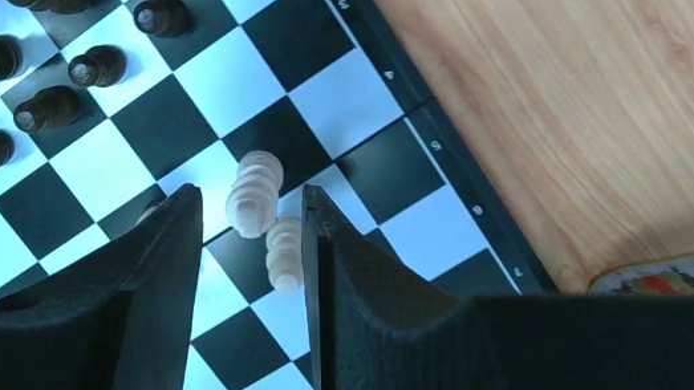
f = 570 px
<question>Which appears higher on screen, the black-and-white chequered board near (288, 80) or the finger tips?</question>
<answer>the black-and-white chequered board near (288, 80)</answer>
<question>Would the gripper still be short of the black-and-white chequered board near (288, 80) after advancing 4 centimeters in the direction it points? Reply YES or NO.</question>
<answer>YES</answer>
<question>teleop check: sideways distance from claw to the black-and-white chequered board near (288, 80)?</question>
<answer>right 1.1 centimeters</answer>
